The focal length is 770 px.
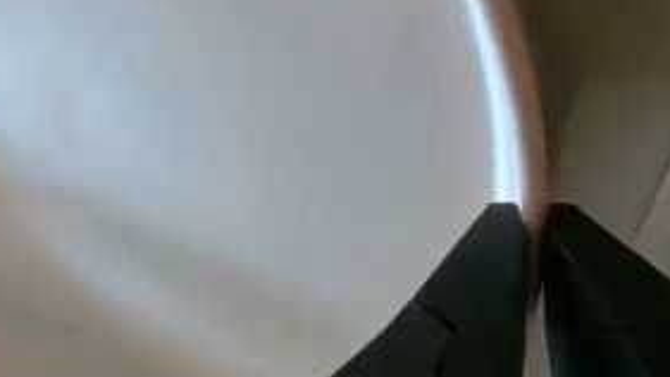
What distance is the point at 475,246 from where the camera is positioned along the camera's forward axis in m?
0.088

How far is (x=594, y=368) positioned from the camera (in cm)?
7.5

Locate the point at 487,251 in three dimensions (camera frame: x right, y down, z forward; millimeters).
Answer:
(17, 7, 87)

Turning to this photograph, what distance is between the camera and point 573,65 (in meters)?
0.276

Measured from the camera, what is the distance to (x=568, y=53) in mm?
275

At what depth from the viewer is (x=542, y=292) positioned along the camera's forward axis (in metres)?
0.095

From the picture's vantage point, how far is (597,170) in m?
0.288

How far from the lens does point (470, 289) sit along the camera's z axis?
0.077 m

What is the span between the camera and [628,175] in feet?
0.930

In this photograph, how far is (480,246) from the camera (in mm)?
88

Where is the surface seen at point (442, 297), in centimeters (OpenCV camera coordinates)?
(1.1, 1.1, 7.6)
